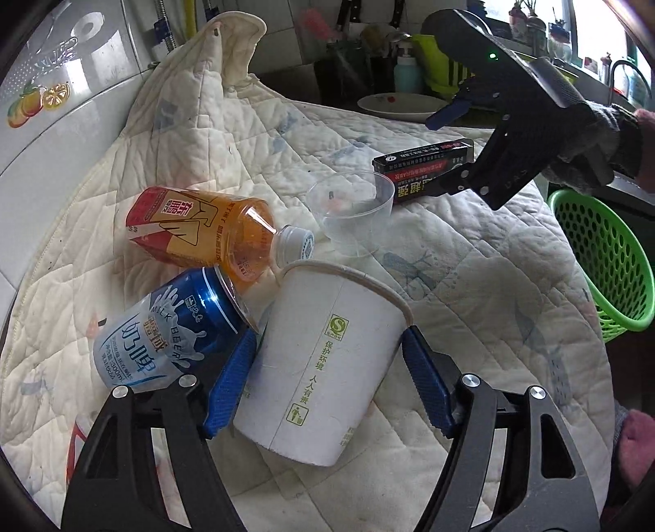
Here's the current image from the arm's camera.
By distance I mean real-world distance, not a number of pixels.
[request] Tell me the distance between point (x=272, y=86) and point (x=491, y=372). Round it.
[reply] ~67 centimeters.
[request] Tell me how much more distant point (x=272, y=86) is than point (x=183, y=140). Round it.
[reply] ~27 centimeters.
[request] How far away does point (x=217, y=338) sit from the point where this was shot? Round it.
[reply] ~12 centimeters.
